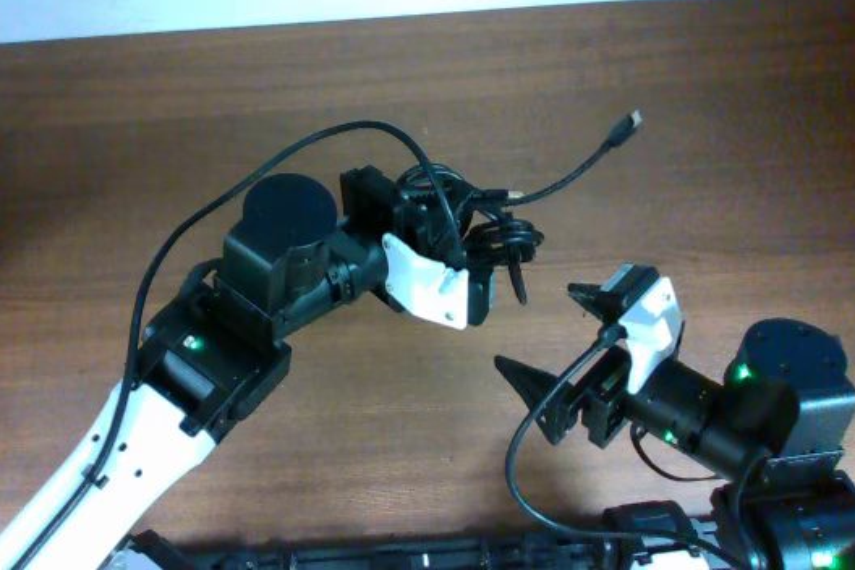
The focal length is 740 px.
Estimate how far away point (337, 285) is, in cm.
52.4
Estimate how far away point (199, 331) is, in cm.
46.3
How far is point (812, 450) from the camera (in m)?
0.451
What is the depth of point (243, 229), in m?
0.426
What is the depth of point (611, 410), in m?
0.532
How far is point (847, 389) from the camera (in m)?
0.427
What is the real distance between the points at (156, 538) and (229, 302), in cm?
35.3
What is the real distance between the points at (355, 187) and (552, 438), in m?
0.245
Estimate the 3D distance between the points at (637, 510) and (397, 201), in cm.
42.5
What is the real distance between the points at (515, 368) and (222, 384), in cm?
24.4
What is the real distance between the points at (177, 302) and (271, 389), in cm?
8.5
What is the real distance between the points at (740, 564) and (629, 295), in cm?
21.2
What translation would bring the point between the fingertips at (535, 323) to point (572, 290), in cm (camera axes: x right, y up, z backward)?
3.6, 2.7, -1.6
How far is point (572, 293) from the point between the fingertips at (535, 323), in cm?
4.8
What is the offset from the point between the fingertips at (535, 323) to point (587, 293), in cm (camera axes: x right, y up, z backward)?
4.5, 2.4, -0.4
